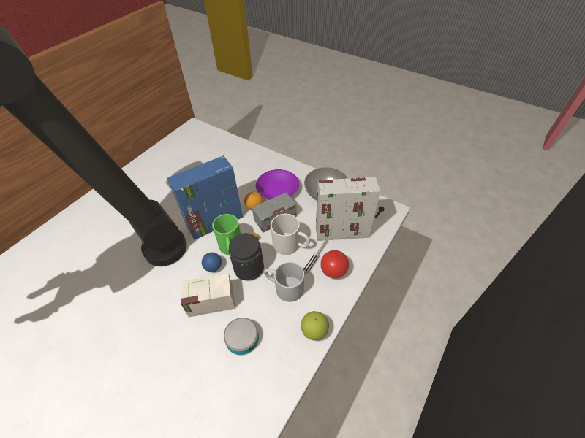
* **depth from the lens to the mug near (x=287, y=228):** 1.075 m
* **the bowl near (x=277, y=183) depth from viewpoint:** 1.236 m
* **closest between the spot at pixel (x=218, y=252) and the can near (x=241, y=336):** the can near (x=241, y=336)
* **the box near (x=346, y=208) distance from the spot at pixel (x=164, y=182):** 0.685 m
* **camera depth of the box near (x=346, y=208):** 0.967 m
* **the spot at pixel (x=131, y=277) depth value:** 1.008 m
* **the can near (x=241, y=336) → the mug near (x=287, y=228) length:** 0.357 m
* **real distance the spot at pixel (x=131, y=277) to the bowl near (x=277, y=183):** 0.556 m
